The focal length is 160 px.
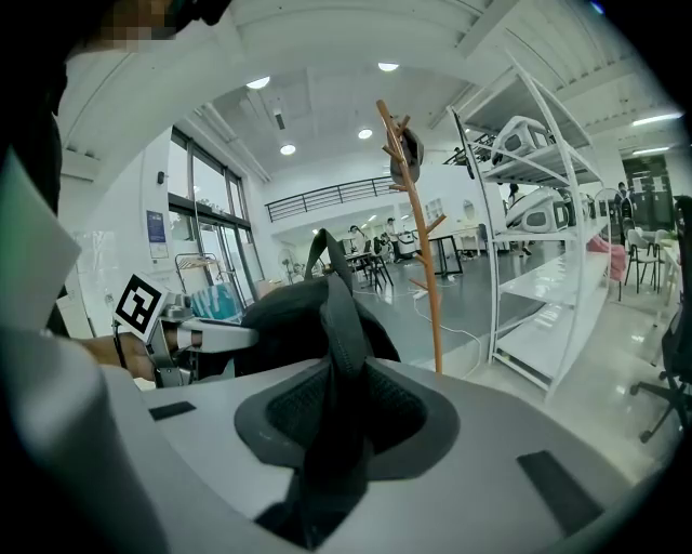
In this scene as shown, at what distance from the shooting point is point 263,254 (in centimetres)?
532.5

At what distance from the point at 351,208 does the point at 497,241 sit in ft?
18.416

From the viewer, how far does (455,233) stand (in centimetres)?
411.6

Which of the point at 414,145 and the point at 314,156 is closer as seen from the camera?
the point at 414,145

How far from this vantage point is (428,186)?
4982 mm

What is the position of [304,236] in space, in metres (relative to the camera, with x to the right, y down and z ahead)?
(-1.680, -1.554, 5.935)

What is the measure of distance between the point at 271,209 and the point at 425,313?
250.37 inches

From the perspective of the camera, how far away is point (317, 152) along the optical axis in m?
5.206

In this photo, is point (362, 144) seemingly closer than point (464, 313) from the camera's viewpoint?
No

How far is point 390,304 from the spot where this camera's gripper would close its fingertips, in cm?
231.9

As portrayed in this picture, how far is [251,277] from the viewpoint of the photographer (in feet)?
14.721

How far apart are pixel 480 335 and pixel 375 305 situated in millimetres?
1544

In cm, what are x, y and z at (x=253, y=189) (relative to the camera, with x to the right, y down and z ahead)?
(-347.4, -319.8, 503.0)

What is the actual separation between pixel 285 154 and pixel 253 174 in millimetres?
1463

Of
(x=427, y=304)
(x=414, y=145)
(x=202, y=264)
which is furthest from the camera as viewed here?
(x=202, y=264)

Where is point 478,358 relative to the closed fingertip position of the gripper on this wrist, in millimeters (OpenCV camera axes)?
(1073, 616, 943)

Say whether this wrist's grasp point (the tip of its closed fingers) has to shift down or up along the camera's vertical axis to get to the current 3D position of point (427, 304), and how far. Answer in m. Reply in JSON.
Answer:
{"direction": "down", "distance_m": 0.294}

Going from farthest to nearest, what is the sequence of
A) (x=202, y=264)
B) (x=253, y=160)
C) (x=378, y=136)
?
(x=378, y=136), (x=253, y=160), (x=202, y=264)

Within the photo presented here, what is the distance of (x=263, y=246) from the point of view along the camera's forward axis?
5330mm

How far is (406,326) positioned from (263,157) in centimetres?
671.0

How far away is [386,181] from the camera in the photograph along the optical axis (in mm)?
5792

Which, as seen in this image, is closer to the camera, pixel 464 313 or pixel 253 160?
pixel 464 313

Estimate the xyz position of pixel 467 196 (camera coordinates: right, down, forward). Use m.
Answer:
(3.368, -2.303, 3.739)

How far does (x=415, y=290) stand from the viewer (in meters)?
2.567

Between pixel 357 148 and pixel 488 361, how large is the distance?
23.932 ft

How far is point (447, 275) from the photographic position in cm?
281.7

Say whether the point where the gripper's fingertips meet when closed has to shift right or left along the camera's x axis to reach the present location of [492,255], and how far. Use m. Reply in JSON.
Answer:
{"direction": "right", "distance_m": 0.975}
